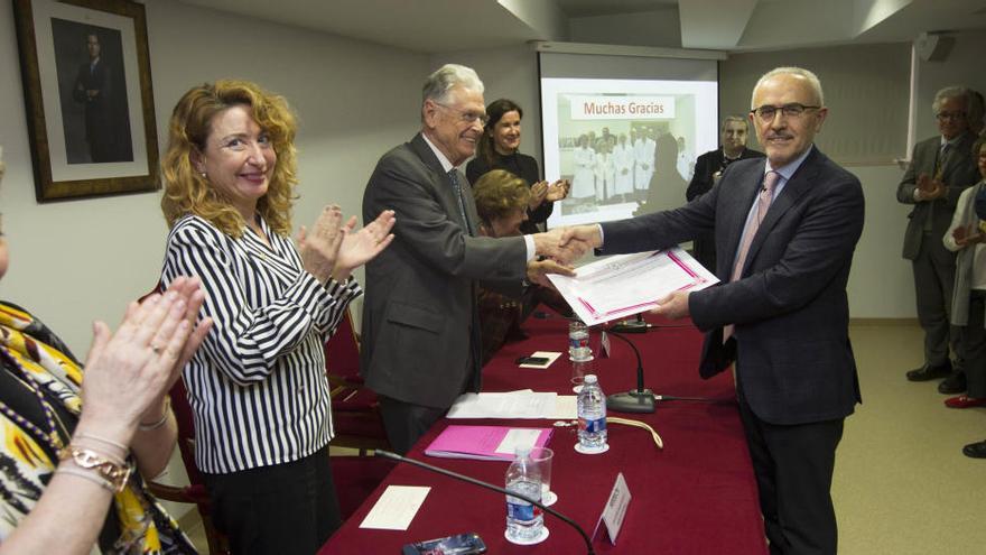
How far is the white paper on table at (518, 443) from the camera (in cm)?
188.5
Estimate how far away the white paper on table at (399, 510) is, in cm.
157.2
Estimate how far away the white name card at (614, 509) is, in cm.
142.6
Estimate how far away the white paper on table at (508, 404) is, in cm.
218.8
